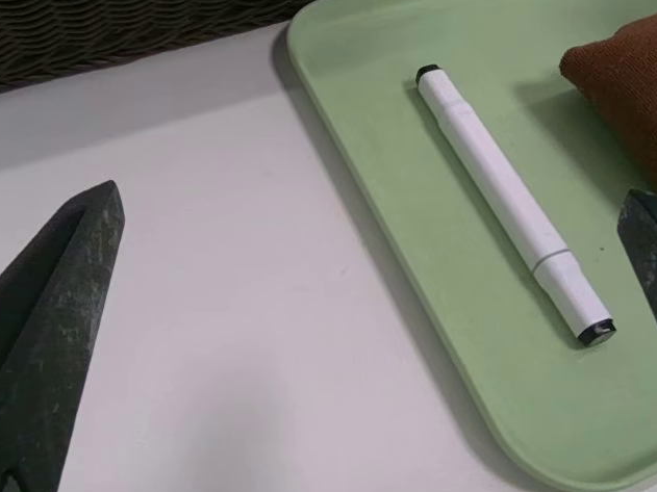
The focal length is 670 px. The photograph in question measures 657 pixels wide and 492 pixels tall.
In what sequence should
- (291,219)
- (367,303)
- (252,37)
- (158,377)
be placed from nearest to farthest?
(158,377) → (367,303) → (291,219) → (252,37)

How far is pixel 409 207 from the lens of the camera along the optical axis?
29.5 cm

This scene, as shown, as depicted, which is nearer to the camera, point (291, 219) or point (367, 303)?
point (367, 303)

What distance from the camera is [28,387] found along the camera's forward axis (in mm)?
79

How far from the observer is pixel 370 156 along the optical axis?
1.015 feet

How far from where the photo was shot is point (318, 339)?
26.4 centimetres

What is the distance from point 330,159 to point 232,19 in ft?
0.317

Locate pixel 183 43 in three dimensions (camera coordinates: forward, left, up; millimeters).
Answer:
(345, 75, 106)

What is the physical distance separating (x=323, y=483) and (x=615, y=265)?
15.3 cm

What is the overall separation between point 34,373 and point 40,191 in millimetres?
235

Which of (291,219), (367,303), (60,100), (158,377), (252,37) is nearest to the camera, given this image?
(158,377)

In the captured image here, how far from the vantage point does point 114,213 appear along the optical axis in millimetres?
119

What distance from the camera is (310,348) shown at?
10.29 inches

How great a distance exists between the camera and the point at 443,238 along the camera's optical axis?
11.33 inches

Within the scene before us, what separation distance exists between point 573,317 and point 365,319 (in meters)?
0.080

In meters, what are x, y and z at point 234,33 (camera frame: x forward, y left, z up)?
(0.354, 0.050, 0.113)

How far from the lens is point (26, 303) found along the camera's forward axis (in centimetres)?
8.7

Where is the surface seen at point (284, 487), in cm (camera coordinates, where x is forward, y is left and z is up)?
(23.4, 1.5, -8.3)

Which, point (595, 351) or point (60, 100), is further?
point (60, 100)

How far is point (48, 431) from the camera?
3.37 inches

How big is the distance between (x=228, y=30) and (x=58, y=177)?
4.67 inches

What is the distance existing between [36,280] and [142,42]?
0.875 feet

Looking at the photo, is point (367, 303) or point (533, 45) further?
point (533, 45)
